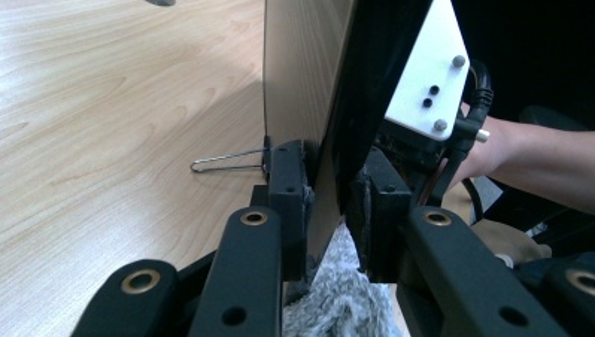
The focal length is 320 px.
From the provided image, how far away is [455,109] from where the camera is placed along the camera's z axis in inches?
5.69

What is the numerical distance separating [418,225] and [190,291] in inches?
2.00

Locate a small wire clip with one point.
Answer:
[224,163]

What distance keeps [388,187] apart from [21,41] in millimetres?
376

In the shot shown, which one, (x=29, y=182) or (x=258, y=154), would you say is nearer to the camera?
(x=29, y=182)

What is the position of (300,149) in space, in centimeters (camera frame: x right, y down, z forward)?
(0.1, -0.7, 11.6)

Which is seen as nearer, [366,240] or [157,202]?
[366,240]

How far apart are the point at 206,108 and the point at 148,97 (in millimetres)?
58

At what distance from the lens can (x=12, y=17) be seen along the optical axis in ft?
1.011

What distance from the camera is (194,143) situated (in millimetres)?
311

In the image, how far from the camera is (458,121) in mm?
158

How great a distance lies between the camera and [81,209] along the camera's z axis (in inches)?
9.19

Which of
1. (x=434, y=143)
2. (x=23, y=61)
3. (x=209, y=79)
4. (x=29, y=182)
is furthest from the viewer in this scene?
(x=209, y=79)

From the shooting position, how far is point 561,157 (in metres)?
0.278

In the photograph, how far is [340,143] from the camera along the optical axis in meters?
0.081

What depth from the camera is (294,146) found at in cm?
11.7

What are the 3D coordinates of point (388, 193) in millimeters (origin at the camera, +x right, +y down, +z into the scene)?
(22, 6, 78)

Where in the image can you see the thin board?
[304,82]

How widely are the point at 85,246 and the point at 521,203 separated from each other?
0.541 meters
